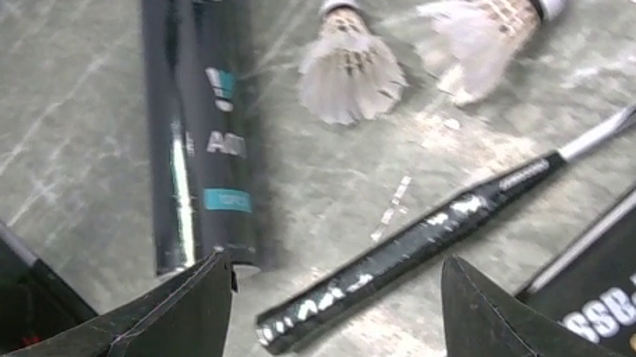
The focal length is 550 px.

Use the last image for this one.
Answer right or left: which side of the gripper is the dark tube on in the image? Left.
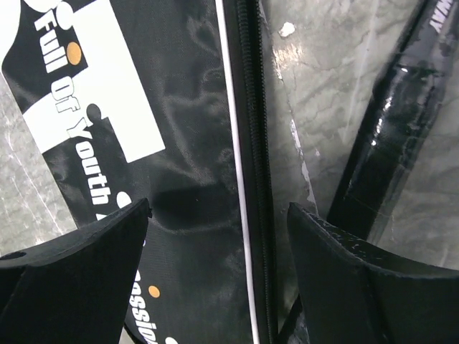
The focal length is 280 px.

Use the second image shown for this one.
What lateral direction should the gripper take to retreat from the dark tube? Left.
